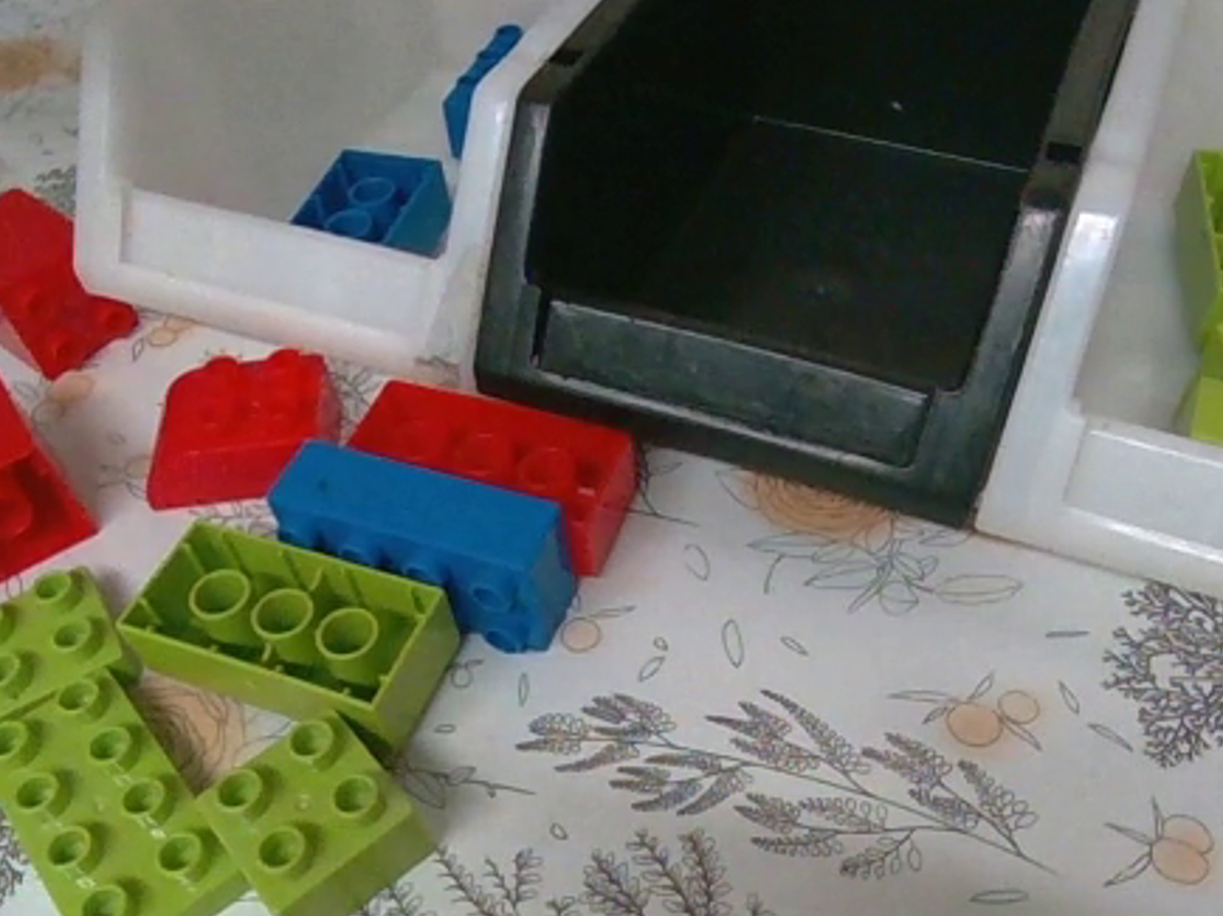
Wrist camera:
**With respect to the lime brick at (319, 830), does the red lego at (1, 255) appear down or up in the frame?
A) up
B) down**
A) up

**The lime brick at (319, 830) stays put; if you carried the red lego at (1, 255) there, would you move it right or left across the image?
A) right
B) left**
A) right

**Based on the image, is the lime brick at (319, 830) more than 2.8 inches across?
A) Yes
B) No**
B) No

